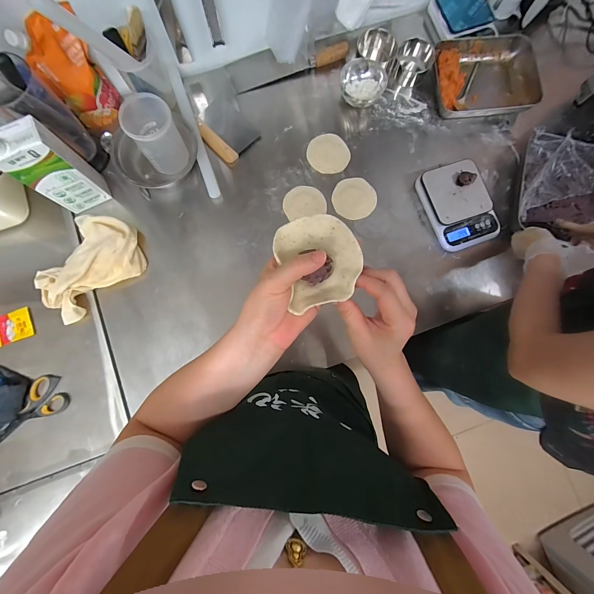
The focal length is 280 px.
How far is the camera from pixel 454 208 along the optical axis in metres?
0.659

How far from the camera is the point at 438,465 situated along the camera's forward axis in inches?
13.52

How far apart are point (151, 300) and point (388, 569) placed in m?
0.639

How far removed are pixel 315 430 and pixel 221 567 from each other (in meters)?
0.148

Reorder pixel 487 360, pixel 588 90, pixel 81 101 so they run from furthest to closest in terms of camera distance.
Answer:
pixel 588 90
pixel 81 101
pixel 487 360

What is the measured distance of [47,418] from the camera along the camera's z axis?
600mm

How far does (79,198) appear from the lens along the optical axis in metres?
0.621

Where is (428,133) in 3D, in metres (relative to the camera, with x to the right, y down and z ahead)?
(0.338, -0.420, 0.724)

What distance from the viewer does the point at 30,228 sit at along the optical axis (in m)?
0.652

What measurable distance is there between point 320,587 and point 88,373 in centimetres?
64.6

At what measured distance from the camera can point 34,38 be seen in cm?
50.2

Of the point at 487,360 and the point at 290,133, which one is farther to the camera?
the point at 290,133

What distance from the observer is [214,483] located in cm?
22.7

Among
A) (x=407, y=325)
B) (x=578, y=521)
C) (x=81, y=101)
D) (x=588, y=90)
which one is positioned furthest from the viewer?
(x=578, y=521)

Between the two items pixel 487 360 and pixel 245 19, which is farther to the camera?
pixel 245 19

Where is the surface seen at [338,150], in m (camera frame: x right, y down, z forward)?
(0.103, -0.362, 0.697)

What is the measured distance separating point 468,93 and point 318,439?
90.9 centimetres

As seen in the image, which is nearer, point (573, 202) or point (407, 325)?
point (407, 325)

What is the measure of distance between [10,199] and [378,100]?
87.5 cm

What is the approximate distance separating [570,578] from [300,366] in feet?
5.084

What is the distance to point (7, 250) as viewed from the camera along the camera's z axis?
2.121 feet

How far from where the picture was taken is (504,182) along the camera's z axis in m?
0.702

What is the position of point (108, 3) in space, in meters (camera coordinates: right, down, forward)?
(-0.350, -0.545, 0.525)
